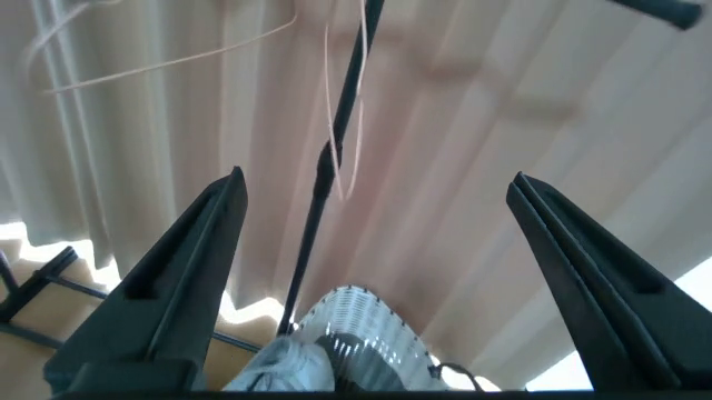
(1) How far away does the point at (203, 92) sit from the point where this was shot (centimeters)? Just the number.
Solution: 74.0
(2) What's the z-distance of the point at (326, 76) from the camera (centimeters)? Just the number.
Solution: 69.2
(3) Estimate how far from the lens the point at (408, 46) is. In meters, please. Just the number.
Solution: 0.662
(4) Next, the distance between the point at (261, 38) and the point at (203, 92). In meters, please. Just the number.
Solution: 0.174
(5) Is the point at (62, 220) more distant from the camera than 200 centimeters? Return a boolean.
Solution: false
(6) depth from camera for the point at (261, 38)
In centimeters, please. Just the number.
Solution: 67.2
